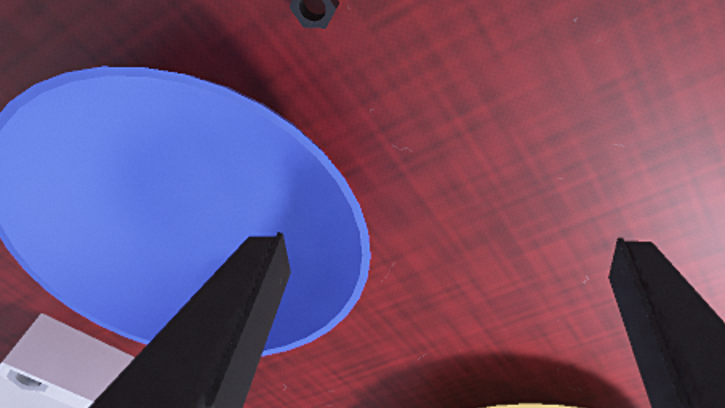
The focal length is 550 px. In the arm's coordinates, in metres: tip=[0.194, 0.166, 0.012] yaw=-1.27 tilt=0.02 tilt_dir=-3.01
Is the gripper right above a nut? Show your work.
Nut: at (309, 16)
Going straight down, the gripper lands at: (452, 75)
Error right in the picture ≈ -0.047 m
Error up in the picture ≈ 0.022 m
Picture right, in the arm's axes = (cos(yaw), sin(yaw)) = (cos(-1.27), sin(-1.27)) = (0.296, -0.955)
Picture up, in the arm's axes = (-sin(yaw), cos(yaw)) = (0.955, 0.296)
Move = error right × picture right + error up × picture up = -0.047 × (0.296, -0.955) + 0.022 × (0.955, 0.296) = (0.007, 0.051) m
New position = tip + move = (0.194, 0.166) + (0.007, 0.051) = (0.201, 0.217) m
Distance to move = √(0.007² + 0.051²) = 0.051 m
Lined up (within 0.02 m)? 0.051 ≥ 0.02, so no
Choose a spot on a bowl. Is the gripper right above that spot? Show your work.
Bowl: at (167, 199)
Going straight down, the gripper lands at: (452, 75)
Error right in the picture ≈ -0.115 m
Error up in the picture ≈ -0.053 m
Picture right, in the arm's axes = (cos(yaw), sin(yaw)) = (cos(-1.27), sin(-1.27)) = (0.296, -0.955)
Picture up, in the arm's axes = (-sin(yaw), cos(yaw)) = (0.955, 0.296)
Move = error right × picture right + error up × picture up = -0.115 × (0.296, -0.955) + (-0.053) × (0.955, 0.296) = (-0.085, 0.094) m
New position = tip + move = (0.194, 0.166) + (-0.085, 0.094) = (0.109, 0.260) m
Distance to move = √((-0.085)² + 0.094²) = 0.127 m
Lined up (within 0.02 m)? 0.127 ≥ 0.02, so no
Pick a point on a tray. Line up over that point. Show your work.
Tray: at (53, 365)
Going straight down, the gripper lands at: (452, 75)
Error right in the picture ≈ -0.188 m
Error up in the picture ≈ -0.141 m
Picture right, in the arm's axes = (cos(yaw), sin(yaw)) = (cos(-1.27), sin(-1.27)) = (0.296, -0.955)
Picture up, in the arm's axes = (-sin(yaw), cos(yaw)) = (0.955, 0.296)
Move = error right × picture right + error up × picture up = -0.188 × (0.296, -0.955) + (-0.141) × (0.955, 0.296) = (-0.190, 0.138) m
New position = tip + move = (0.194, 0.166) + (-0.190, 0.138) = (0.004, 0.304) m
Distance to move = √((-0.190)² + 0.138²) = 0.235 m
Lined up to begin with (within 0.02 m)? 0.235 ≥ 0.02, so no
